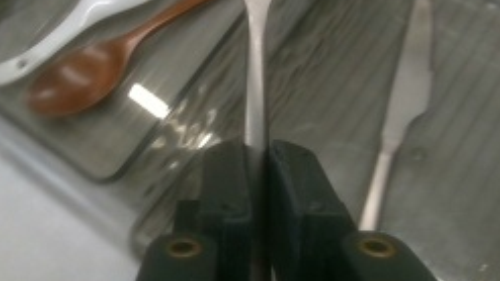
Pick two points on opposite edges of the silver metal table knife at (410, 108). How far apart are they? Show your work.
Actual size ≈ 1.9 cm
Edge pixels: (390, 103), (423, 112)
Size in pixels = √((423 − 390)² + (112 − 103)²) = 34 px
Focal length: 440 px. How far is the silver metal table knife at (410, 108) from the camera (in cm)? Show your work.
Distance = focal length × actual size / size in pixels = 440 × 1.9 / 34 = 24.6 cm
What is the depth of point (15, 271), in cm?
24.7
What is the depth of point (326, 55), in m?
0.27
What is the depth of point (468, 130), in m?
0.24
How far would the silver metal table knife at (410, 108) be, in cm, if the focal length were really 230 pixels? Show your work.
Distance = focal length × actual size / size in pixels = 230 × 1.9 / 34 = 12.9 cm
